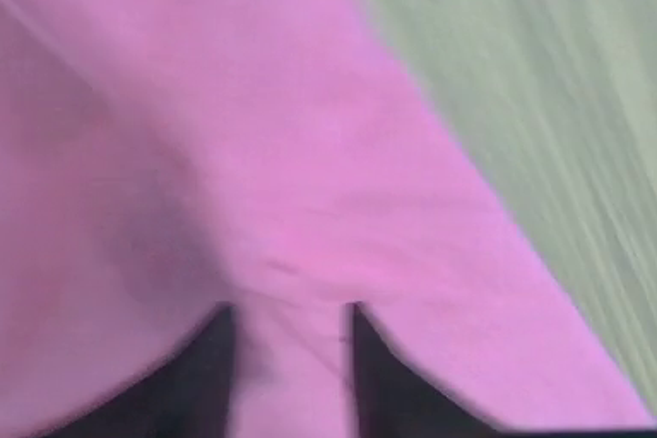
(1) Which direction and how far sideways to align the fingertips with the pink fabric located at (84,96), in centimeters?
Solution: 5.9 centimetres left
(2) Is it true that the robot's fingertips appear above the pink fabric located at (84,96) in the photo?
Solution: no
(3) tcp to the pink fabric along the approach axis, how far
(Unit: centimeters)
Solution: roughly 7.0 centimetres
